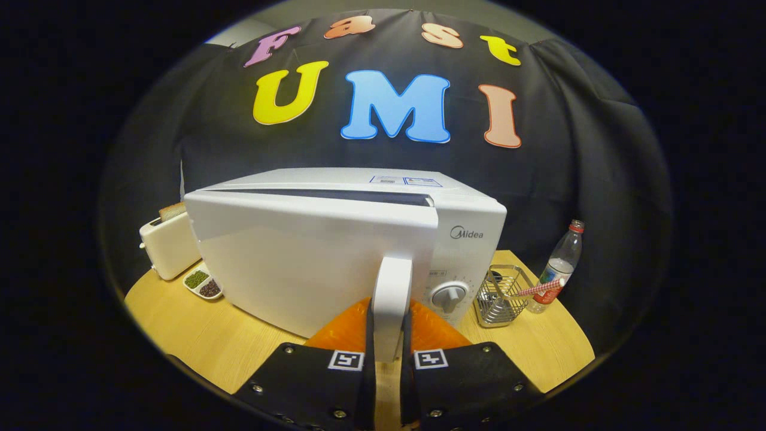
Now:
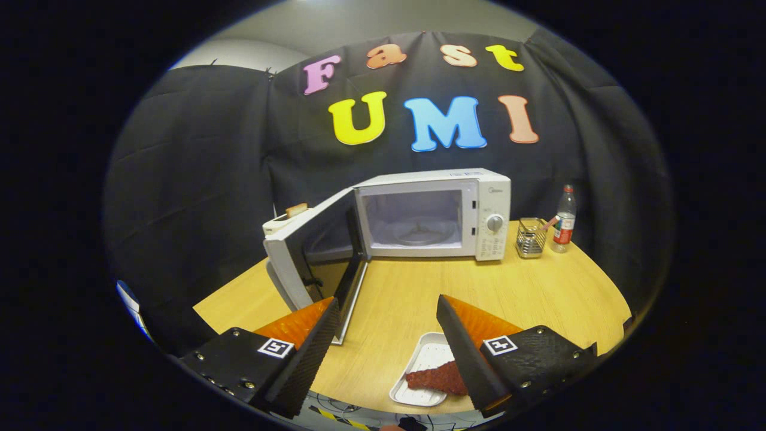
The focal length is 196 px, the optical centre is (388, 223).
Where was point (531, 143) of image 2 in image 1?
[510, 148]
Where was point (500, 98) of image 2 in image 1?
[481, 87]
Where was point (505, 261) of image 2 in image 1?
hidden
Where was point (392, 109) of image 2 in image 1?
[330, 83]
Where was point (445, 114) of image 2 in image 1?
[400, 93]
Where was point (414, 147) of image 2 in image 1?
[344, 132]
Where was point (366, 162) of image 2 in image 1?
[282, 149]
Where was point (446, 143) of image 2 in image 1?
[392, 132]
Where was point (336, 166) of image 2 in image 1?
[247, 151]
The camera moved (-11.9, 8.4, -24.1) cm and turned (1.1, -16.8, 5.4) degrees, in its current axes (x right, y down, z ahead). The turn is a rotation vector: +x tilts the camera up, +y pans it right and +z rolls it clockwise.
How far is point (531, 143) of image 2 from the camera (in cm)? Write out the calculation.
In image 1: (510, 148)
Lens distortion: too large to triangulate
Estimated depth ≈ 63.9 cm
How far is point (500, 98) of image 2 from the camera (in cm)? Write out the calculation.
In image 1: (481, 87)
Lens distortion: too large to triangulate
Estimated depth ≈ 60.6 cm
